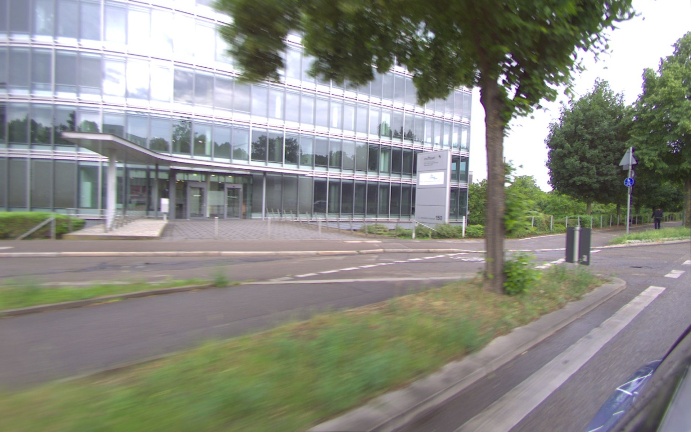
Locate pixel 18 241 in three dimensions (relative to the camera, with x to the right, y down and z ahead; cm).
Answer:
(-1204, 107, 1336)

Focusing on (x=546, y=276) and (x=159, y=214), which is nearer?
(x=546, y=276)

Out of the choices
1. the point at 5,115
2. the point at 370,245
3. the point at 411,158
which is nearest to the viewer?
the point at 370,245

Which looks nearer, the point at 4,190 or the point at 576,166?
the point at 4,190

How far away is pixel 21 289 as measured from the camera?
5.86 meters

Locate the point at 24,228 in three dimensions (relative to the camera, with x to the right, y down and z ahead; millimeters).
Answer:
(-12601, 619, 14229)

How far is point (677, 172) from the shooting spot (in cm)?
2763

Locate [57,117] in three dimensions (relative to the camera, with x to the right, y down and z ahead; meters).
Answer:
(-18.84, -6.00, 23.75)

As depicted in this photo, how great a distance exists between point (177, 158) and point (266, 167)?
636cm

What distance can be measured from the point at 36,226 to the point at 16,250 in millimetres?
3099

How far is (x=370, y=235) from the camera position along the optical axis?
16955mm

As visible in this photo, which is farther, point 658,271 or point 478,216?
point 478,216

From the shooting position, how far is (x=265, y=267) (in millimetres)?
9326

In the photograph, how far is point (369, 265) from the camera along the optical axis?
9.73m

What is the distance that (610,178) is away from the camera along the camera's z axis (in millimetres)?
28144

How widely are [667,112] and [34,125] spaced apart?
42.9 meters

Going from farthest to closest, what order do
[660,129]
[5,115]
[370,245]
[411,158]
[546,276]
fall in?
[411,158] → [660,129] → [5,115] → [370,245] → [546,276]

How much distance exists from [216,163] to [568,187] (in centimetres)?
2858

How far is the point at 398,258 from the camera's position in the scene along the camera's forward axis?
11.0 metres

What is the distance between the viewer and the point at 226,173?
27.6 metres

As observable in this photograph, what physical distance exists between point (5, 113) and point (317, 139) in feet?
70.8

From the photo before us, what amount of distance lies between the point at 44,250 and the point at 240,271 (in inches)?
308

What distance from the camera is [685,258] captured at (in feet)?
37.0
